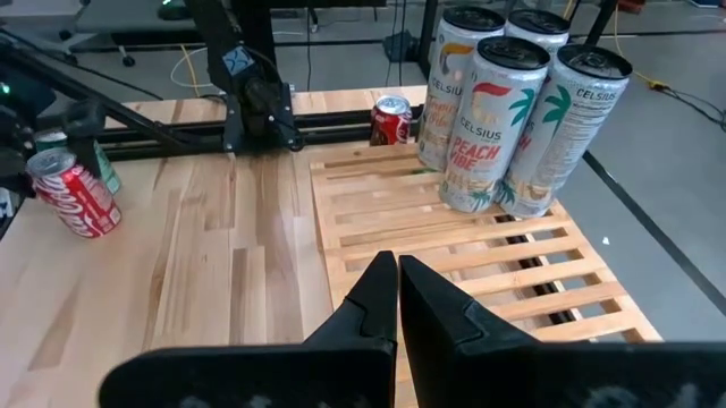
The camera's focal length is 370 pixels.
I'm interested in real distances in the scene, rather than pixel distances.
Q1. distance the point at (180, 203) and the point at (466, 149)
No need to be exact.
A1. 47 centimeters

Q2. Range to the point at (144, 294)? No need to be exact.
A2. 47 centimeters

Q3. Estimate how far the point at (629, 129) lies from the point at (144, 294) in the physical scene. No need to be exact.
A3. 275 centimeters

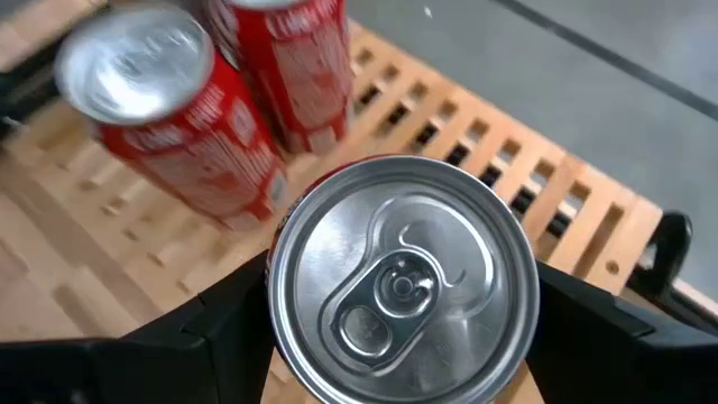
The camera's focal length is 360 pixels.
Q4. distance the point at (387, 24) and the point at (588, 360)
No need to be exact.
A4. 179 centimeters

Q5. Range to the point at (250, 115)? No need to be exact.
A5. 16 centimeters

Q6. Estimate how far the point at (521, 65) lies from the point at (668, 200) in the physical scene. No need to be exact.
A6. 76 centimeters

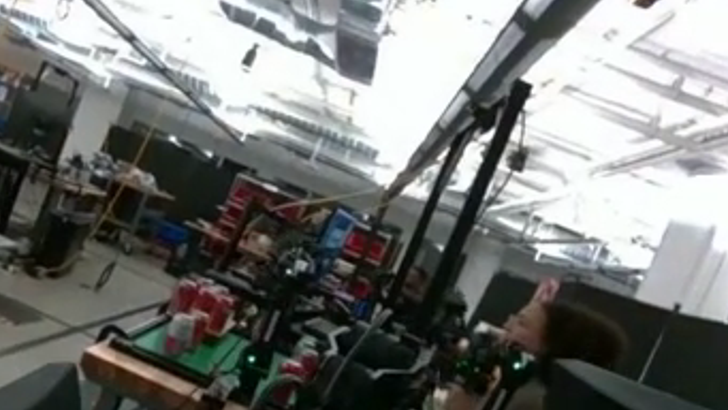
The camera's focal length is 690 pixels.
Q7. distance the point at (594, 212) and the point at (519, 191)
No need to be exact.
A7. 58 centimeters

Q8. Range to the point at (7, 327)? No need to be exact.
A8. 394 centimeters

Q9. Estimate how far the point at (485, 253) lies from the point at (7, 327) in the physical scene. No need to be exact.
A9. 372 centimeters

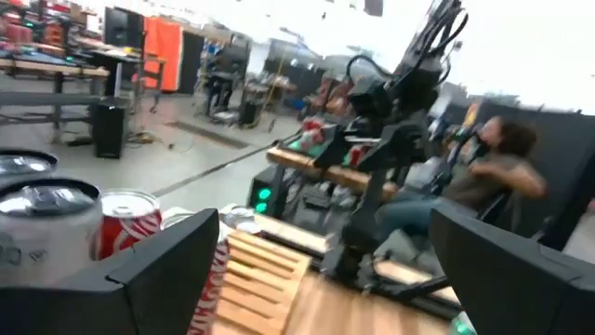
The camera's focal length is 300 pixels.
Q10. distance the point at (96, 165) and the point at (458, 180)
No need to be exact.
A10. 308 centimeters

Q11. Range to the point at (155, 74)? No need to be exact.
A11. 518 centimeters

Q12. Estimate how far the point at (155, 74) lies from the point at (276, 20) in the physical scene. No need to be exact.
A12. 229 centimeters

